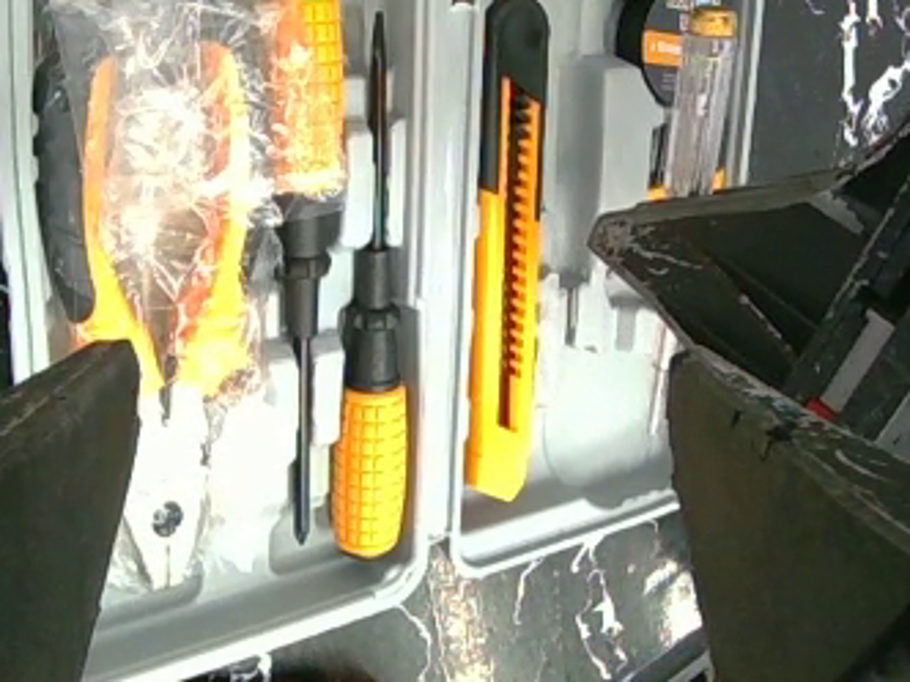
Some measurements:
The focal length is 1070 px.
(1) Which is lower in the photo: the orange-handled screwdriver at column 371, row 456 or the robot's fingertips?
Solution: The orange-handled screwdriver at column 371, row 456
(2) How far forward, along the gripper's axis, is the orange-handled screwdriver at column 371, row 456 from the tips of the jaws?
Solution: Approximately 7.0 cm
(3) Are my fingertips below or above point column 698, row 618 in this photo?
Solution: Above
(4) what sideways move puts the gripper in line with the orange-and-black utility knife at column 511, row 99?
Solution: 3.1 cm right
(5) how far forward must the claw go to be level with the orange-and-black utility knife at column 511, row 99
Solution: Approximately 15.1 cm
